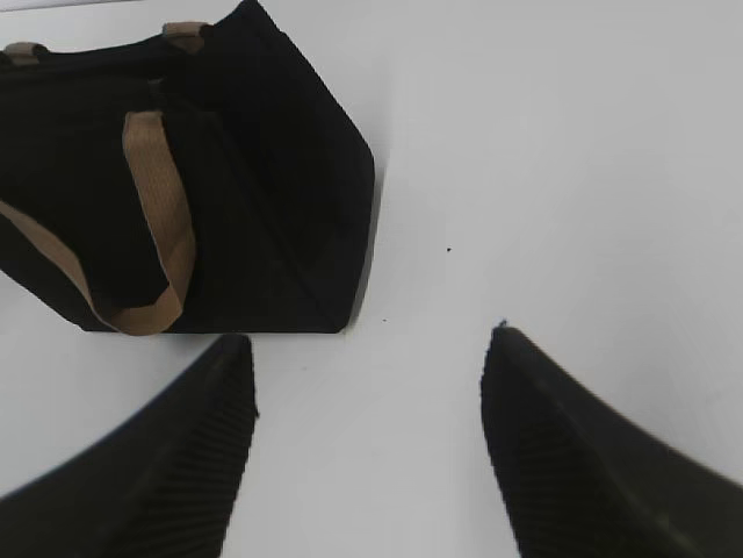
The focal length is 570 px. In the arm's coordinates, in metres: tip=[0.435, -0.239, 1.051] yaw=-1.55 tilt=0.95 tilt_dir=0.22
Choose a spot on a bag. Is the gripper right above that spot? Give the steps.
Bag: pixel (187, 174)
Spot straight below the gripper: (482, 502)
Gap right in the image ≈ -0.137 m
Gap up in the image ≈ 0.167 m
Image right, in the arm's axes = (cos(yaw), sin(yaw)) = (cos(-1.55), sin(-1.55)) = (0.021, -1.000)
Image up, in the arm's axes = (-sin(yaw), cos(yaw)) = (1.000, 0.021)
Move = gap right * image right + gap up * image up = -0.137 * (0.021, -1.000) + 0.167 * (1.000, 0.021) = (0.164, 0.141) m
Goal = tip + move = (0.435, -0.239) + (0.164, 0.141) = (0.599, -0.098) m
Length of the move = sqrt(0.164^2 + 0.141^2) = 0.216 m
Lined up (within 0.02 m)? 0.216 >= 0.02, so no
